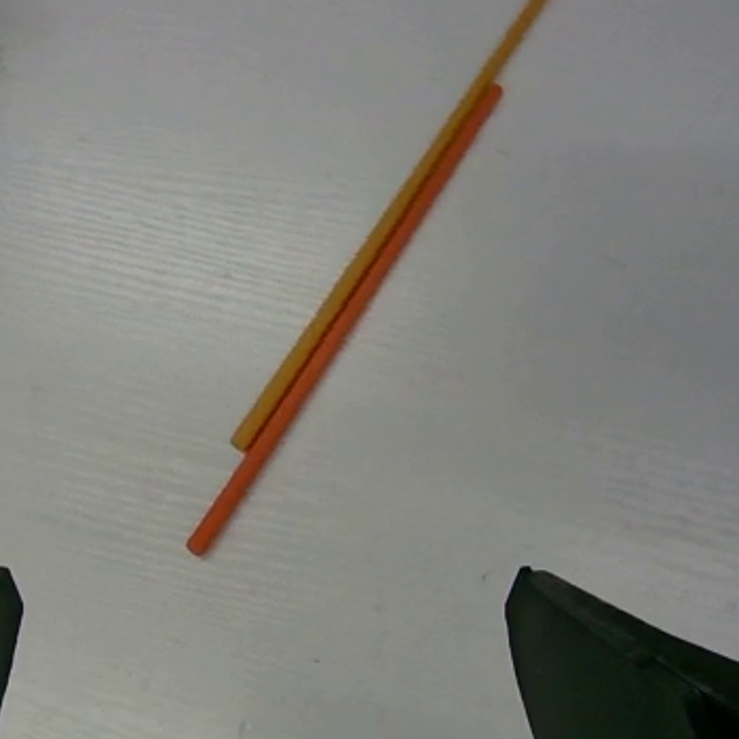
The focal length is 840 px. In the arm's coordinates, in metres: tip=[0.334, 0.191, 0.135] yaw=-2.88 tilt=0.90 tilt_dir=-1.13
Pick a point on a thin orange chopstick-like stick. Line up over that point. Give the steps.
Thin orange chopstick-like stick: at (233, 495)
Where the gripper would land: (350, 545)
Error right in the picture ≈ -0.040 m
Error up in the picture ≈ 0.017 m
Picture right, in the arm's axes = (cos(yaw), sin(yaw)) = (cos(-2.88), sin(-2.88)) = (-0.966, -0.259)
Picture up, in the arm's axes = (-sin(yaw), cos(yaw)) = (0.259, -0.966)
Move = error right × picture right + error up × picture up = -0.040 × (-0.966, -0.259) + 0.017 × (0.259, -0.966) = (0.043, -0.006) m
Target = tip + move = (0.334, 0.191) + (0.043, -0.006) = (0.377, 0.185) m
Length of the move = √(0.043² + (-0.006)²) = 0.043 m
Lined up already (within 0.02 m)? 0.043 ≥ 0.02, so no
